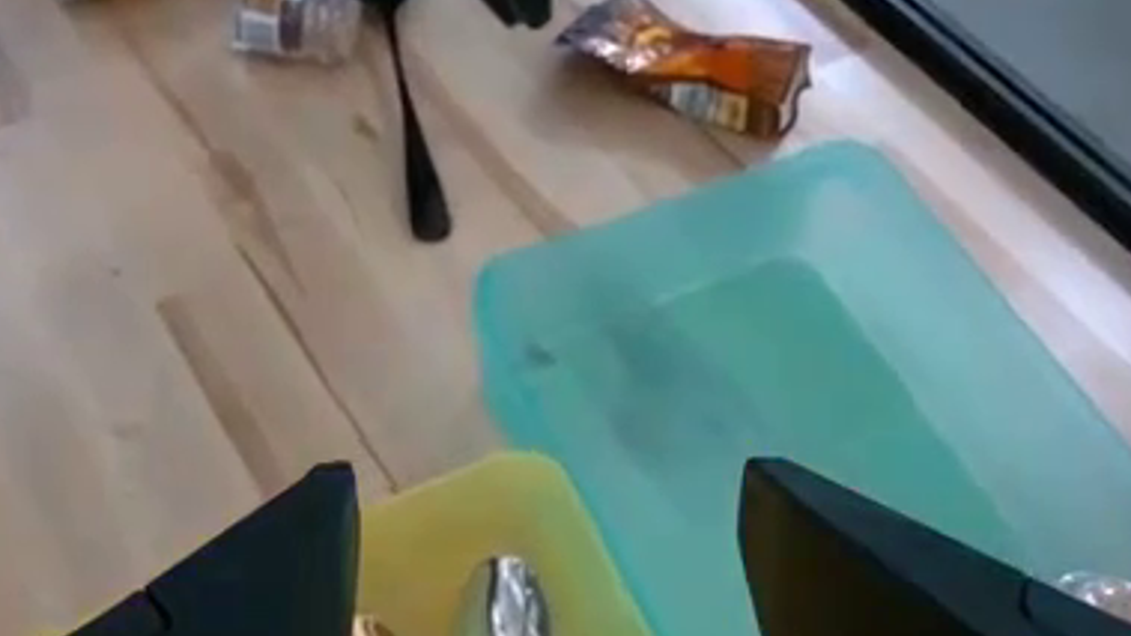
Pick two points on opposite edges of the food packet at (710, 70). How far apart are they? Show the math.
True size ≈ 11.8 cm
Opposite edges: (568, 28), (797, 96)
Size in the image = √((797 − 568)² + (96 − 28)²) = 239 px
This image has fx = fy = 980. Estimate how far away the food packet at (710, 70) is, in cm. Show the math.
Depth = focal length × true size ÷ size in the image = 980 × 11.8 ÷ 239 = 48.4 cm
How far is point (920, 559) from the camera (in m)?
0.08
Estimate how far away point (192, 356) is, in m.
0.40
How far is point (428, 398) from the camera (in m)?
0.40
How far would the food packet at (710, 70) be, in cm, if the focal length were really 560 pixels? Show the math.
Depth = focal length × true size ÷ size in the image = 560 × 11.8 ÷ 239 = 27.6 cm
